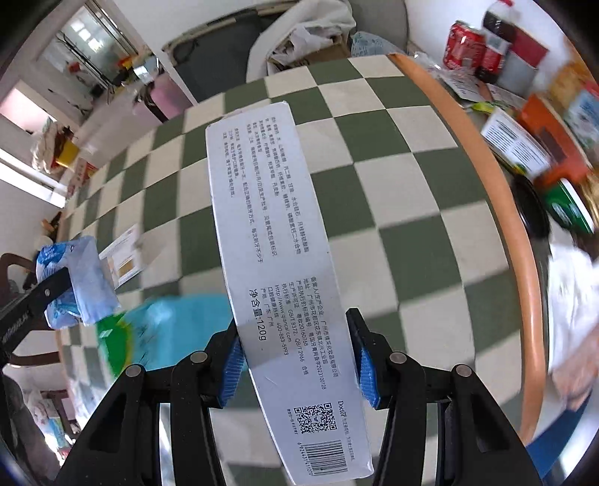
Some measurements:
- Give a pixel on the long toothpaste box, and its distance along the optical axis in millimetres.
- 270,224, 100 mm
